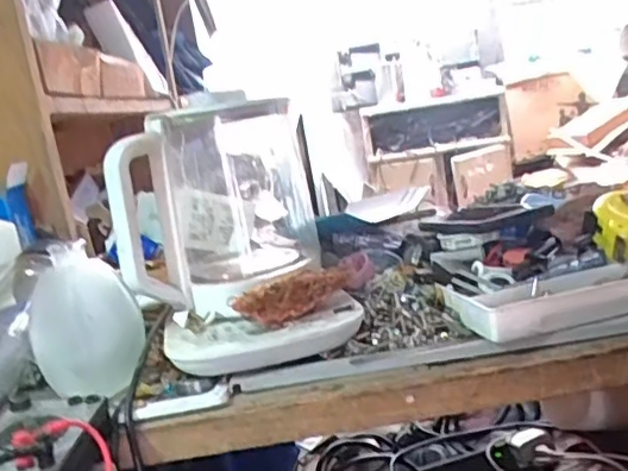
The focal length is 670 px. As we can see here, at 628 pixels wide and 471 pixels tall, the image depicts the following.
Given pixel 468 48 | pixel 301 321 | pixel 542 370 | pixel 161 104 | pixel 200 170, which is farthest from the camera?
pixel 468 48

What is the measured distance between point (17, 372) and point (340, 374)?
29.6 cm

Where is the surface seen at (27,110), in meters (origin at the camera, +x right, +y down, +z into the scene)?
(-0.417, -0.183, 0.980)

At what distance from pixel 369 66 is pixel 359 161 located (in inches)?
14.82

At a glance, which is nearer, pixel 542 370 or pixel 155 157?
pixel 542 370

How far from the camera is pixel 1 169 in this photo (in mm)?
999

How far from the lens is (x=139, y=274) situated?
0.566 metres

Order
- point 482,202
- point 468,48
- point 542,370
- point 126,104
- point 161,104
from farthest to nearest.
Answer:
point 468,48
point 161,104
point 126,104
point 482,202
point 542,370

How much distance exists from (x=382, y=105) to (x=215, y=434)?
2.147m

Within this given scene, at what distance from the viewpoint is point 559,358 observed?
49.6 centimetres

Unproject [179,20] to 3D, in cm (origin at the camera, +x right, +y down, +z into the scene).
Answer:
(-33.0, -52.5, 164.5)

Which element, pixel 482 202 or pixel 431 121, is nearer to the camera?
pixel 482 202

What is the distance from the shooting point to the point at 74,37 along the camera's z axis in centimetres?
111.3

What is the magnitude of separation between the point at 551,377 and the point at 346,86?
2.157 metres

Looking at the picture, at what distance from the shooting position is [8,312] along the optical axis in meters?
0.673

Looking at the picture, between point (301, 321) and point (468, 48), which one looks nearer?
point (301, 321)

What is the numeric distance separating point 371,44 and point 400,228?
186.4 cm

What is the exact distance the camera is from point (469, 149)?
8.753ft

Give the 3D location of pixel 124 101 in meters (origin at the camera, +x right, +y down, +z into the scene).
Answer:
(-0.376, -0.265, 1.332)

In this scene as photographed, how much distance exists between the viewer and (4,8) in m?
0.934

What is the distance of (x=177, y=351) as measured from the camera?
529 mm

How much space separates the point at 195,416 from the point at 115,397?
7.7 centimetres

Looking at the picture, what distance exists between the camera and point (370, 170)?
8.576 feet
